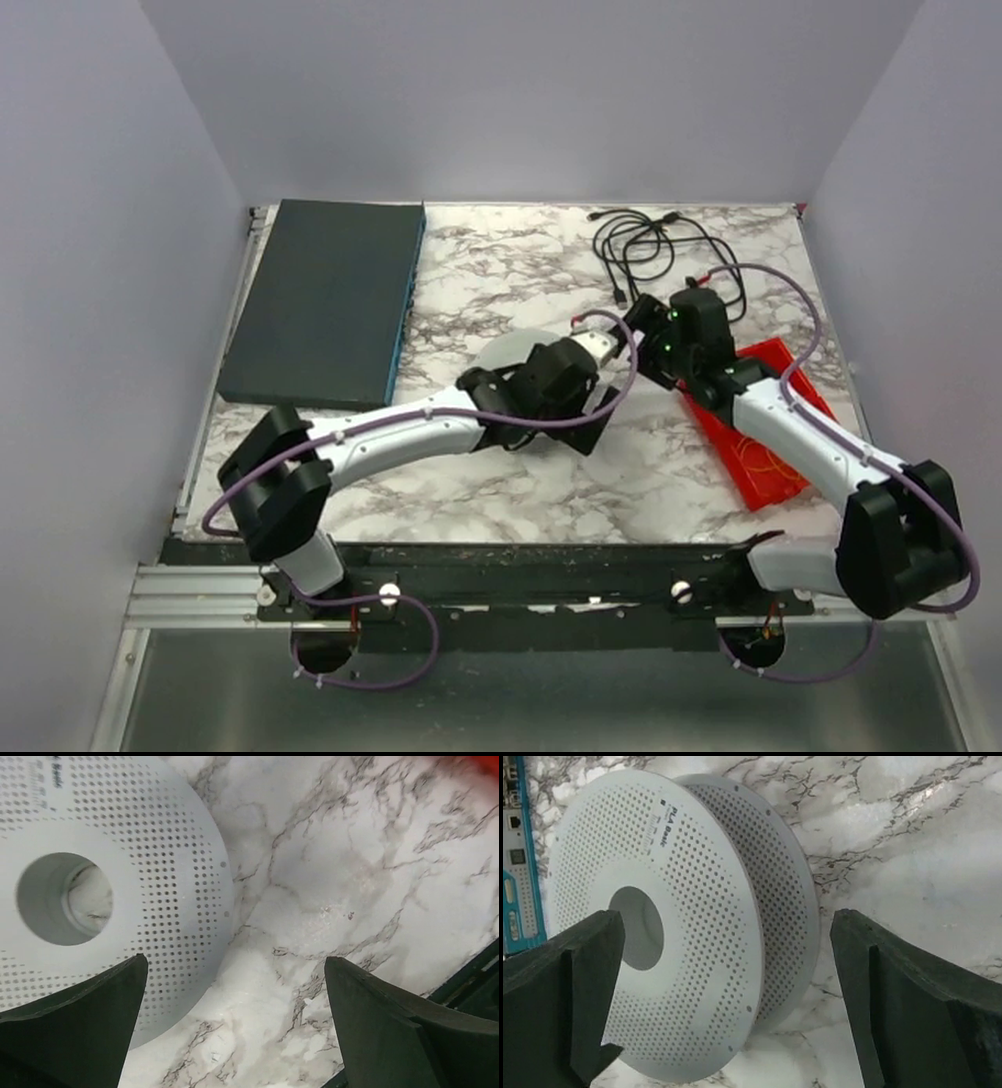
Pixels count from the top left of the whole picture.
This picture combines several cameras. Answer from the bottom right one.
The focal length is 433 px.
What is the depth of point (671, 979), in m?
0.26
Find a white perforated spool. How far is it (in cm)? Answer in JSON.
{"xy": [687, 961], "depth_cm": 24.9}
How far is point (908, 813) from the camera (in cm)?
23.1
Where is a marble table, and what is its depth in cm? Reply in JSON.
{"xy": [941, 762], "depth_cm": 21.9}
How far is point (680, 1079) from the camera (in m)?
0.27
